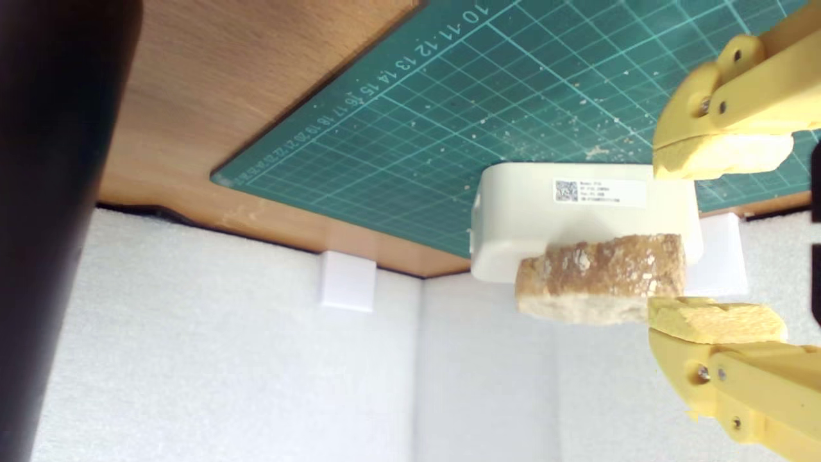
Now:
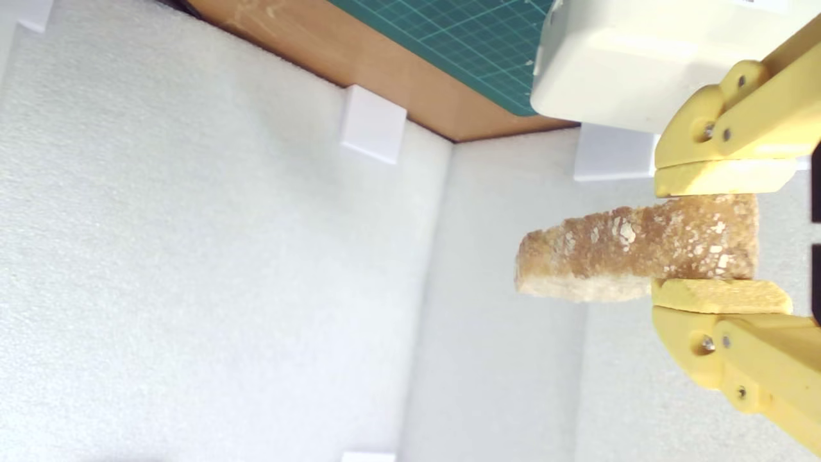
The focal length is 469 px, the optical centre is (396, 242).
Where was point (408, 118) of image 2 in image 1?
[378, 267]
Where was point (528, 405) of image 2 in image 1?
out of view
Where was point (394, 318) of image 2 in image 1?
[393, 458]
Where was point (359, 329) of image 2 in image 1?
out of view
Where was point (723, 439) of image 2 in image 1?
out of view
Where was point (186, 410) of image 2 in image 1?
out of view
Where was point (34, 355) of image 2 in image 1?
out of view
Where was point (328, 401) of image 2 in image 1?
out of view
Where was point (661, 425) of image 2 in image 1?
out of view
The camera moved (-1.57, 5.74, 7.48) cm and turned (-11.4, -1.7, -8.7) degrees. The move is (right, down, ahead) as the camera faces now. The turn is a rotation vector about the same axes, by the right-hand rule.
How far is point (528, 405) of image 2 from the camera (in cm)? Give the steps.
Match in image 1: out of view, so can't triangulate
Depth: about 49.5 cm
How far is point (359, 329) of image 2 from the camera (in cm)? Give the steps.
Match in image 1: out of view, so can't triangulate
Depth: about 58.4 cm
